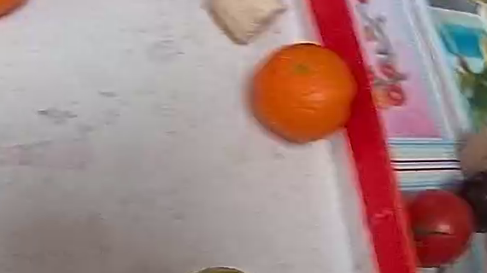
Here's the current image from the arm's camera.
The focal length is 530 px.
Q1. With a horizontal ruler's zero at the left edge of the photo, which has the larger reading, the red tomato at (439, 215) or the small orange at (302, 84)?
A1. the red tomato

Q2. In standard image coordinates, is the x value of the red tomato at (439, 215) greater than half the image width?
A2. yes

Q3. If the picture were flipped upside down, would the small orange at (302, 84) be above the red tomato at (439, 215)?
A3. no

